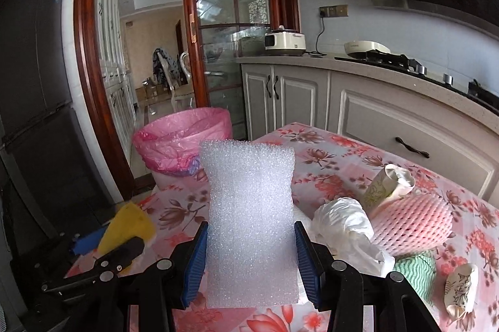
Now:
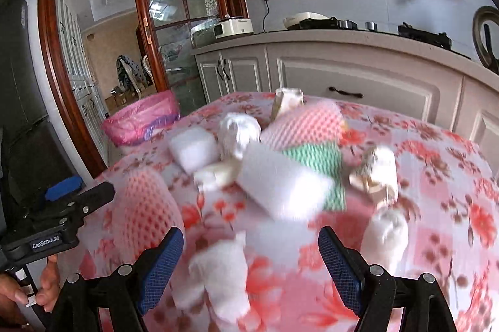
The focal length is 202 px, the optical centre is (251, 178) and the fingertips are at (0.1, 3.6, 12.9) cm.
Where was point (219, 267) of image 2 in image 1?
out of view
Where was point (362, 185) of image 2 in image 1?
[454, 312]
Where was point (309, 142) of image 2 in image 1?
[418, 249]
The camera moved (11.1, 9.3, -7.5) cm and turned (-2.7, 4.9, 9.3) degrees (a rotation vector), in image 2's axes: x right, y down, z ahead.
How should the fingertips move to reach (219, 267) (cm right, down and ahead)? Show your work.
Match in image 1: out of view, so can't triangulate
Depth ~ 14.3 cm
Right of the camera ~ -2.4 cm
Down from the camera ~ 6.9 cm
From the fingertips = (right, down, depth) - fingertips = (-2.4, 6.9, 14.3) - (0.1, 3.6, 12.9) = (-2.5, 3.3, 1.4) cm
Between the fingers? no
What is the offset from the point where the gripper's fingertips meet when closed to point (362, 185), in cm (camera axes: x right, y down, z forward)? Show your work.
Match in image 1: (454, 312)
Lens distortion: too large to triangulate
Depth ~ 18.3 cm
Right of the camera ~ 11.4 cm
Down from the camera ~ 0.8 cm
From the fingertips = (right, down, depth) - fingertips = (11.4, 0.8, 18.3) - (0.1, 3.6, 12.9) = (11.3, -2.8, 5.4) cm
Between the fingers? no
